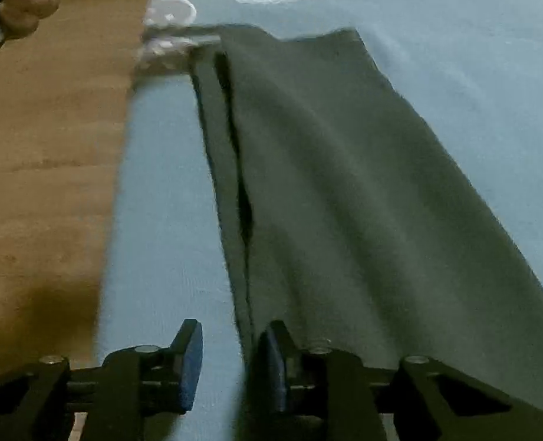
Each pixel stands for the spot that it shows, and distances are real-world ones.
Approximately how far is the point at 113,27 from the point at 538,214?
1225 millimetres

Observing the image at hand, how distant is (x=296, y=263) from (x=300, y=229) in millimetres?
15

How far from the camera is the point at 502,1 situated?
0.394 m

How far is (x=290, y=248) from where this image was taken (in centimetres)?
17.3

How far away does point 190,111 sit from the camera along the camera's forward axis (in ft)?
0.806

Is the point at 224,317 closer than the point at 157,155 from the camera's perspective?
Yes

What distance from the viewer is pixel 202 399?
153mm

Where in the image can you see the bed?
(486, 20)

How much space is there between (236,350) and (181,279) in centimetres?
4.0

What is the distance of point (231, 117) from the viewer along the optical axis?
0.233 m

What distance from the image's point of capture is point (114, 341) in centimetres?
16.3

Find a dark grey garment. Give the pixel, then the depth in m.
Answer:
(368, 226), 0.179 m

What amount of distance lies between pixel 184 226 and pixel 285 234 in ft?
0.166

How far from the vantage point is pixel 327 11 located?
0.333 metres

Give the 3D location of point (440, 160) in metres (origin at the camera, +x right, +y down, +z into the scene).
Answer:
(0.082, -0.029, 0.200)

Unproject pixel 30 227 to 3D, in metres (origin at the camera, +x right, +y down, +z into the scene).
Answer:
(-0.436, 0.011, 0.712)

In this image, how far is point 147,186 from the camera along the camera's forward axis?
0.211m

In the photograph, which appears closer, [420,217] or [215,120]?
[420,217]

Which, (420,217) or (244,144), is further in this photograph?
(244,144)
